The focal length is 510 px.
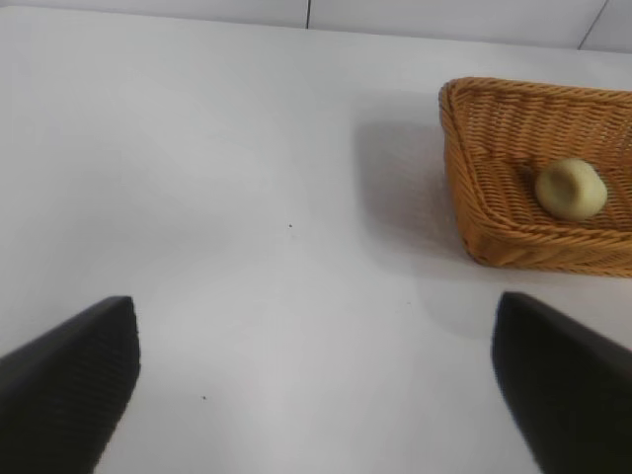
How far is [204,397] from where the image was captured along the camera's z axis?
14.29 inches

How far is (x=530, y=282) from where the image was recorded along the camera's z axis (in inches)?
18.11

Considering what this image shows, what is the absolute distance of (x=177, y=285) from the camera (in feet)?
1.366

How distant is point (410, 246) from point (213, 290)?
18.1 centimetres

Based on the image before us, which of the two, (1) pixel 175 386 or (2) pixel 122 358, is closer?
(2) pixel 122 358

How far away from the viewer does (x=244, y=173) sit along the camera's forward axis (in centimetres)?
50.4

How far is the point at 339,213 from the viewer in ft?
1.591

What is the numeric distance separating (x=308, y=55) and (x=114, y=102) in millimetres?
240

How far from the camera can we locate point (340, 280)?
0.437 metres

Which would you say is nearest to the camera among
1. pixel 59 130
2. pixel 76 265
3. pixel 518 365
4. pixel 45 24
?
pixel 518 365

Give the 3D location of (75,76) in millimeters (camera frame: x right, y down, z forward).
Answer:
(-271, -162, 566)

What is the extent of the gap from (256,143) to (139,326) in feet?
0.743

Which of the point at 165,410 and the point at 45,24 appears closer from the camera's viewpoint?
the point at 165,410

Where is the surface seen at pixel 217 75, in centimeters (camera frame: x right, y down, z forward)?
(-12.1, -17.3, 59.6)

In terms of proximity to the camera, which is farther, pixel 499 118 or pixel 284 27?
pixel 284 27

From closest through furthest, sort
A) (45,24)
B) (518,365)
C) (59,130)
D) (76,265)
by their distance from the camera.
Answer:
(518,365)
(76,265)
(59,130)
(45,24)

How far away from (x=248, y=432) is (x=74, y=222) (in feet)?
0.776

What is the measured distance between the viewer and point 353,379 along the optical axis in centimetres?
38.4

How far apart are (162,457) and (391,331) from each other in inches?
7.47

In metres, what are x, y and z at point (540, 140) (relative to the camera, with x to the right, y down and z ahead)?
(0.227, -0.086, 0.534)

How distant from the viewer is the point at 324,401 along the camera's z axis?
1.218ft

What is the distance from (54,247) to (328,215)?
0.774 ft

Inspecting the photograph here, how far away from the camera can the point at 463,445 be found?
364 millimetres
